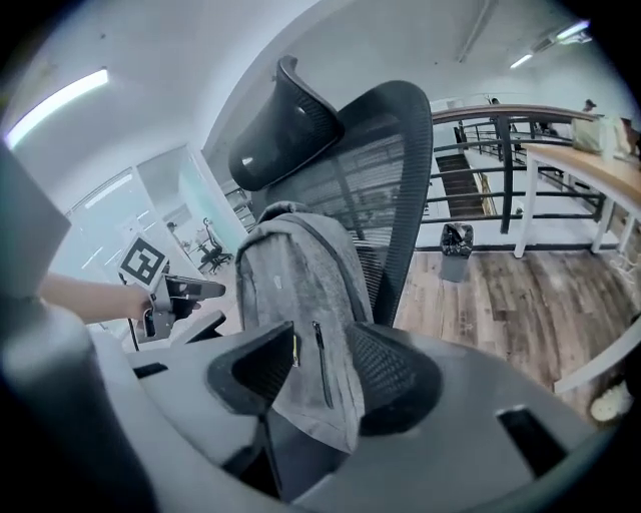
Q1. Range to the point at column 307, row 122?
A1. 16.3 centimetres.

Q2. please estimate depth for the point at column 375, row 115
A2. 15.2 centimetres.

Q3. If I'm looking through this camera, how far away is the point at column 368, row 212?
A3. 20.3 centimetres.

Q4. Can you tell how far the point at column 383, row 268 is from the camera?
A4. 19.3 centimetres.

